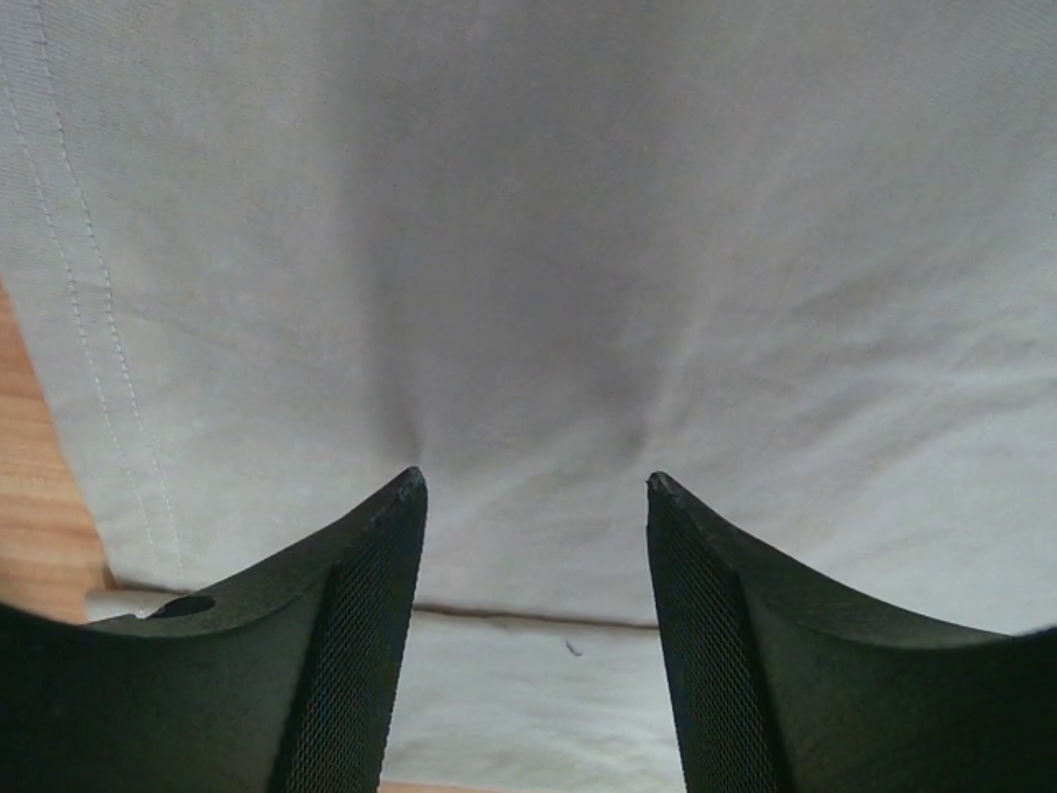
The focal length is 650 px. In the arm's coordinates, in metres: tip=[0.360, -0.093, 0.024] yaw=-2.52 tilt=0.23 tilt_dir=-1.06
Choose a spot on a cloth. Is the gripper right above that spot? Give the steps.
Cloth: pixel (540, 251)
Where the gripper would land: (534, 457)
Offset right in the image ≈ 0.002 m
Offset up in the image ≈ 0.054 m
Image right, in the arm's axes = (cos(yaw), sin(yaw)) = (cos(-2.52), sin(-2.52)) = (-0.813, -0.582)
Image up, in the arm's axes = (-sin(yaw), cos(yaw)) = (0.582, -0.813)
Move = offset right * image right + offset up * image up = 0.002 * (-0.813, -0.582) + 0.054 * (0.582, -0.813) = (0.030, -0.045) m
Goal = tip + move = (0.360, -0.093) + (0.030, -0.045) = (0.390, -0.138) m
Distance to move = sqrt(0.030^2 + (-0.045)^2) = 0.054 m
Lined up (within 0.02 m)? 0.054 >= 0.02, so no
